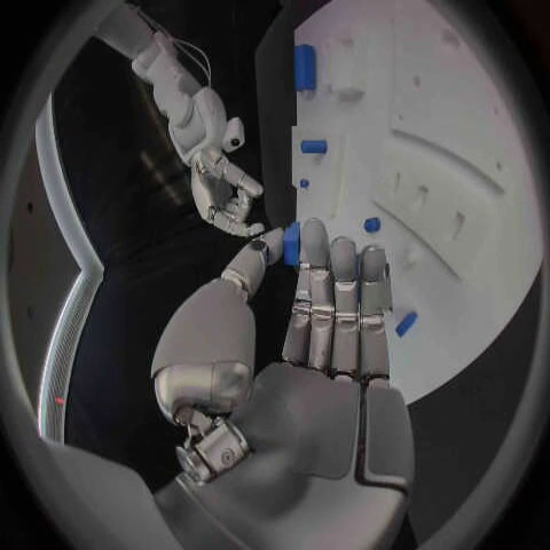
Is it the case that the spot at column 264, row 132 lies farther from the camera than the spot at column 289, row 190? Yes or no?
yes
Is it the case that the spot at column 345, row 180 lies farther from the camera than the spot at column 385, row 138? Yes or no?
yes
Is it the case that the spot at column 330, row 140 lies farther from the camera than the spot at column 402, row 331? Yes or no?
yes
Q: distance between the spot at column 264, row 132 and the spot at column 385, row 138? Round it.
around 52 cm
